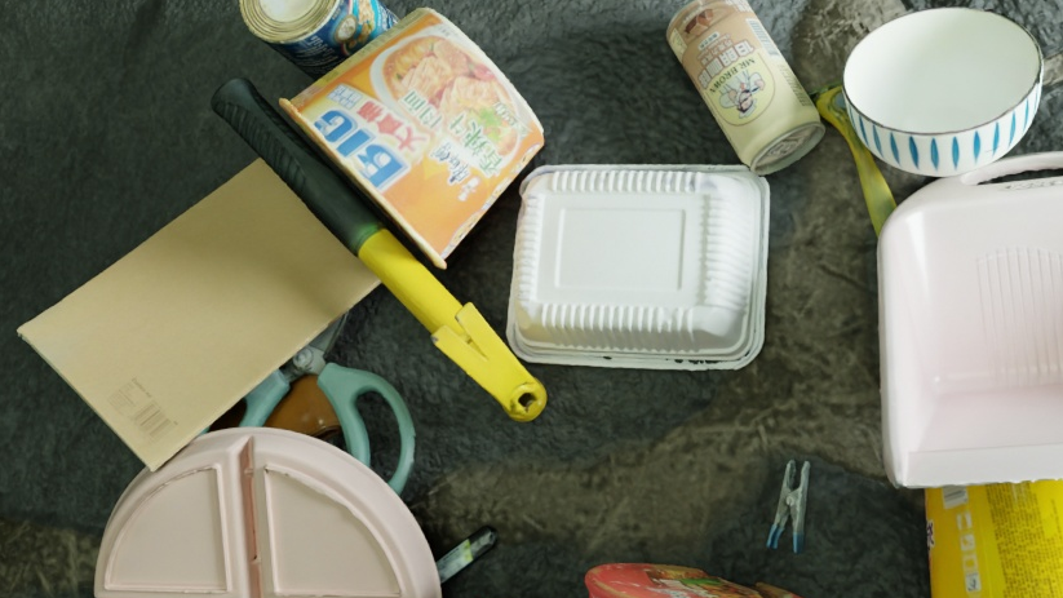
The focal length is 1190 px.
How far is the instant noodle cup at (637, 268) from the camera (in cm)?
76.5
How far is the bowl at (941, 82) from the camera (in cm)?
72.7
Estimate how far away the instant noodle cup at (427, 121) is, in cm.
77.6
